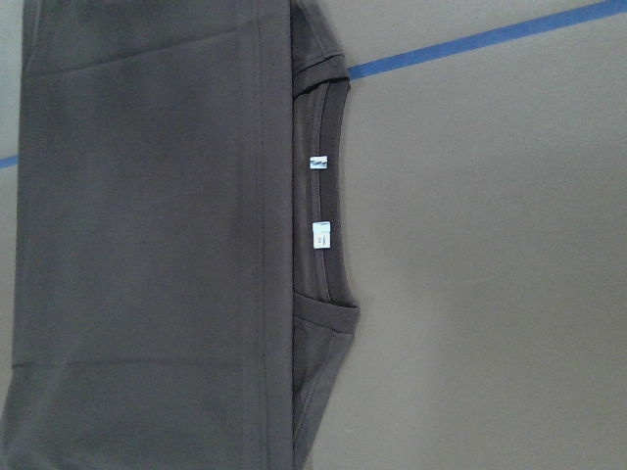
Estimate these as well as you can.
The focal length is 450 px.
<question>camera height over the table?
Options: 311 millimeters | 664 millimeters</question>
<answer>311 millimeters</answer>
